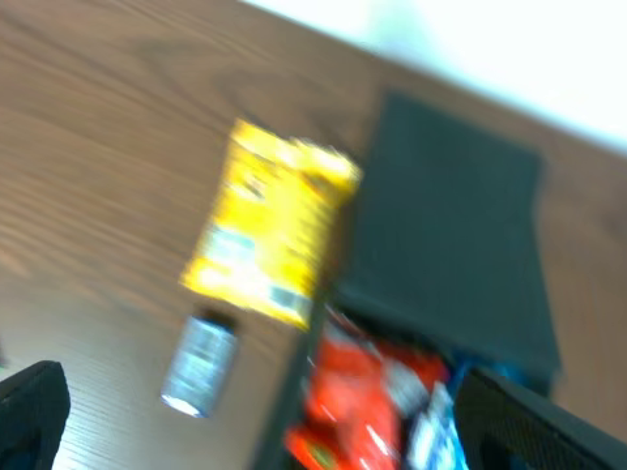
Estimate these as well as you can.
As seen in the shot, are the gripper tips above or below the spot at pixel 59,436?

above

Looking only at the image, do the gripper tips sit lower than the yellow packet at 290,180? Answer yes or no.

yes

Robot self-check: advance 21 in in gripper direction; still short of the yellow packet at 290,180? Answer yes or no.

no

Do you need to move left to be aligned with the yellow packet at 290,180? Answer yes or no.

no

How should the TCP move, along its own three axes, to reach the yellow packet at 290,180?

right by 1.2 in, then down by 2.3 in, then forward by 12.2 in

